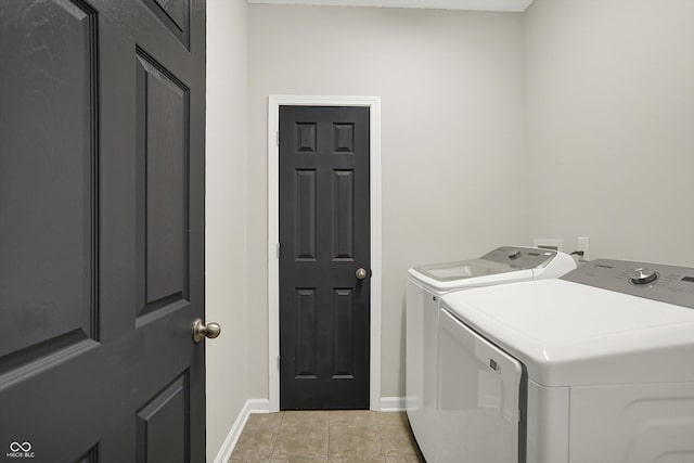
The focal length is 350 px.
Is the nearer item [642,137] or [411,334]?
[642,137]

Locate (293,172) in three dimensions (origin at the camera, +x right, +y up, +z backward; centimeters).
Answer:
(-36, 39, -229)

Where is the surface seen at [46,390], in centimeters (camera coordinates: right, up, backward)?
(-39, -21, -45)

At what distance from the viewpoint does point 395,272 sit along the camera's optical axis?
7.65 feet

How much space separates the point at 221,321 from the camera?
69.8 inches

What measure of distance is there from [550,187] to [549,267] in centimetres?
75

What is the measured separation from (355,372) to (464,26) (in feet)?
8.04

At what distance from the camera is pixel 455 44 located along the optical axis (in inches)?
92.3

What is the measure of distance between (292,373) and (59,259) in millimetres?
2026

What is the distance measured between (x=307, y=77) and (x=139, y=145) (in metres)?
1.84

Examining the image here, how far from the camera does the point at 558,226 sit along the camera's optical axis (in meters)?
2.02

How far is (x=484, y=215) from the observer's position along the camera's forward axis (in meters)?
2.37

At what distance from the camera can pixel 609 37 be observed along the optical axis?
1607 millimetres

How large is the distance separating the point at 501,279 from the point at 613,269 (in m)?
0.40

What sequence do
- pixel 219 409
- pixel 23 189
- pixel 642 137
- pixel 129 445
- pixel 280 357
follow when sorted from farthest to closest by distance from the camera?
pixel 280 357 → pixel 219 409 → pixel 642 137 → pixel 129 445 → pixel 23 189

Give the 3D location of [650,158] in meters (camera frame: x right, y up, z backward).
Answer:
(1.25, 0.30, -1.42)

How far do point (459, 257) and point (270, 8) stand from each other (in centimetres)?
209

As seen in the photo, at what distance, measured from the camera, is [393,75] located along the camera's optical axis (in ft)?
7.62

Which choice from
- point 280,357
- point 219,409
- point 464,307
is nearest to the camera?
point 464,307

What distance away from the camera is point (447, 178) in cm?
235

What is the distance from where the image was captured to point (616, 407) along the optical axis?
2.38 feet

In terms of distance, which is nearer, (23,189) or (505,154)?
(23,189)

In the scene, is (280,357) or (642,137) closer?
(642,137)
